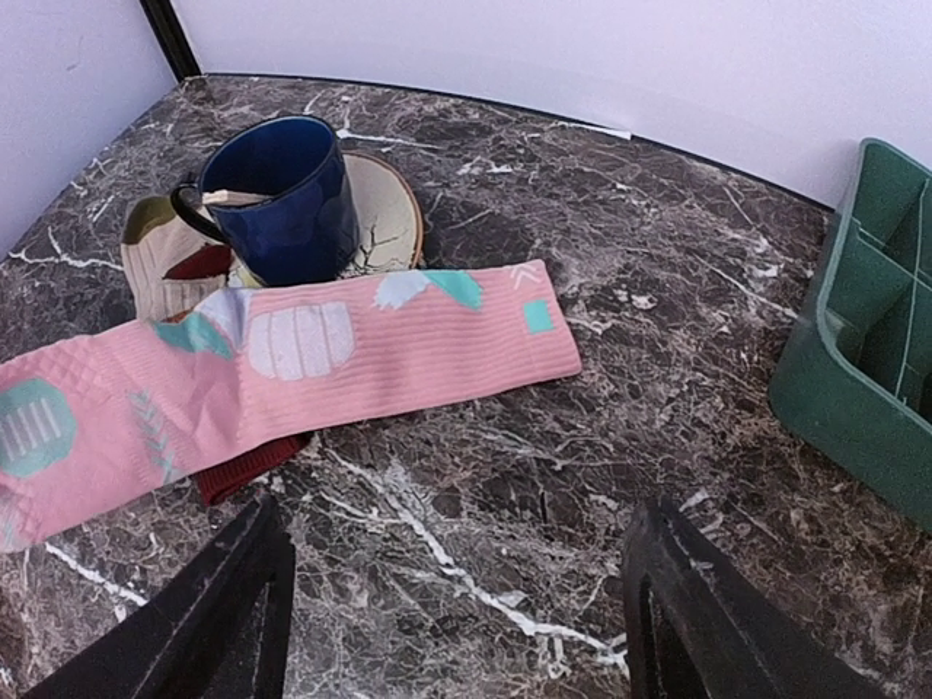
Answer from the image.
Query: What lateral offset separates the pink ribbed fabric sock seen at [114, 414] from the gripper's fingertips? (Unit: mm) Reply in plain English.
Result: I need to move sideways to line up with the pink ribbed fabric sock seen at [114, 414], and the move is 168 mm left.
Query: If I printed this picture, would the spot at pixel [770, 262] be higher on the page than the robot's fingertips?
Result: Yes.
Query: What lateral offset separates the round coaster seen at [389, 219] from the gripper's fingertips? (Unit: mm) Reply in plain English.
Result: I need to move sideways to line up with the round coaster seen at [389, 219], and the move is 48 mm left.
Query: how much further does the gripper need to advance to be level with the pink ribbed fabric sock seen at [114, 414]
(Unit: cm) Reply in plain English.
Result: Only counting the approach direction, the pink ribbed fabric sock seen at [114, 414] is forward of the fingertip plane by 10.0 cm.
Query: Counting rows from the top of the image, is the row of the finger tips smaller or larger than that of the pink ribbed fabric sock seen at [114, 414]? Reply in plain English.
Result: The row number is larger for the finger tips.
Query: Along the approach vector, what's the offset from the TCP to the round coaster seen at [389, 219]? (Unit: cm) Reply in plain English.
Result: Along the tool axis, the round coaster seen at [389, 219] sits beyond the tool tip by 27.8 cm.
